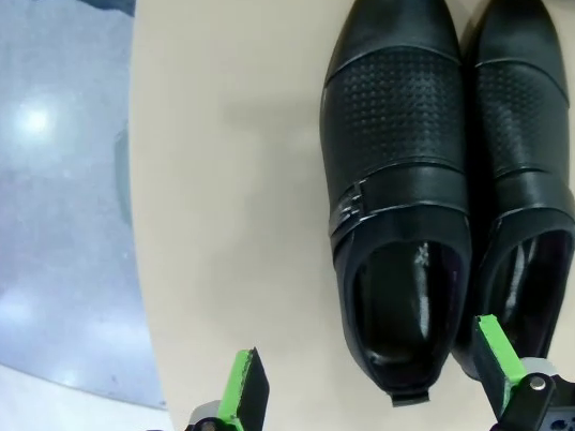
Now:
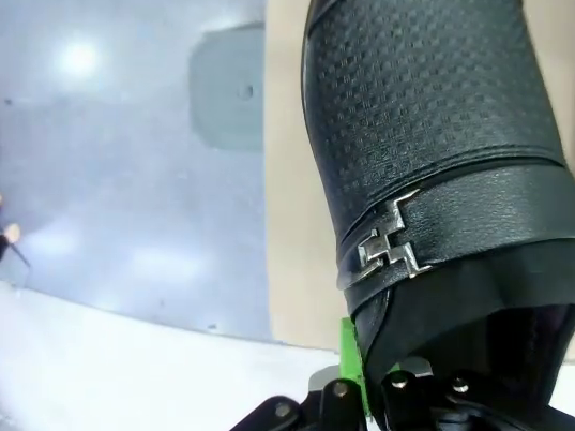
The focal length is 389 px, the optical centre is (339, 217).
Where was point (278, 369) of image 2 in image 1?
out of view
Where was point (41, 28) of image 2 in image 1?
out of view
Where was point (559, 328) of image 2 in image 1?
on the gripper
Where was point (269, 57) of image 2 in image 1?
[131, 189]
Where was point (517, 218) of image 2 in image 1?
moved
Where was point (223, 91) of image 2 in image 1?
hidden
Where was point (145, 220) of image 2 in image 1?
[93, 297]
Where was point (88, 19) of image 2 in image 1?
[34, 94]
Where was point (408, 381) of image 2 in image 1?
on the gripper
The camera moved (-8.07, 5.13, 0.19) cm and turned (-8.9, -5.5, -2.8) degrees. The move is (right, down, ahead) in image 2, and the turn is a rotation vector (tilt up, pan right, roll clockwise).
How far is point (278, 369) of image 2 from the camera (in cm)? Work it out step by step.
In image 1: out of view, so can't triangulate
Depth ≈ 168.7 cm
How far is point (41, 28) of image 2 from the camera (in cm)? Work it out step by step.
In image 1: out of view, so can't triangulate
Depth ≈ 112.8 cm
